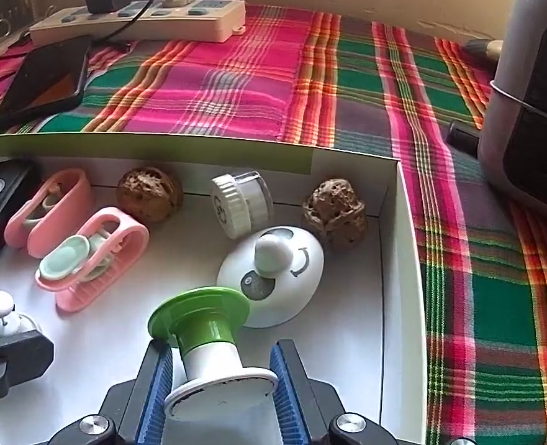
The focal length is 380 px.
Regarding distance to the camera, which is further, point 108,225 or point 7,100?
point 7,100

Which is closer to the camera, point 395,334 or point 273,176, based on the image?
point 395,334

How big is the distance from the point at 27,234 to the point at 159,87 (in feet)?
0.518

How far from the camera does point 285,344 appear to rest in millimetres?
111

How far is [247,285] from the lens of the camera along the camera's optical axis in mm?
130

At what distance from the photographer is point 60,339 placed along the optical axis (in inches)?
5.01

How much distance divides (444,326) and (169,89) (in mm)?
232

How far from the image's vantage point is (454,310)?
0.148 meters

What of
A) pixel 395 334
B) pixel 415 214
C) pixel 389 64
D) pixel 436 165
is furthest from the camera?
pixel 389 64

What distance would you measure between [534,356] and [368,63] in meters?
0.269

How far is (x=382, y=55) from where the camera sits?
1.088 ft

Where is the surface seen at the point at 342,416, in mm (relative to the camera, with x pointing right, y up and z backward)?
(17, -44, -79)

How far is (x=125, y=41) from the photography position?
0.338 meters

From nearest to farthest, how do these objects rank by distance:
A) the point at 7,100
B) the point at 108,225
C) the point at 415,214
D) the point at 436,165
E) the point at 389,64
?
the point at 108,225
the point at 415,214
the point at 436,165
the point at 7,100
the point at 389,64

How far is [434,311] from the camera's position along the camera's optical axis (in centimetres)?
14.8

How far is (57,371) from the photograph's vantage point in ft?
0.388

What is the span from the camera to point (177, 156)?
0.166m

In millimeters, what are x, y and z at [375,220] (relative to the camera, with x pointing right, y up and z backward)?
(48, 1, -175)

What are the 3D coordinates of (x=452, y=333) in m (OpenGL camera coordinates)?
(0.075, -0.043, -0.141)

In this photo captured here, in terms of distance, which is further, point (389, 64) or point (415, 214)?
point (389, 64)

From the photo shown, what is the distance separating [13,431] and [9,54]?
0.463m

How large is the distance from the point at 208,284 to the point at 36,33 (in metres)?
0.412
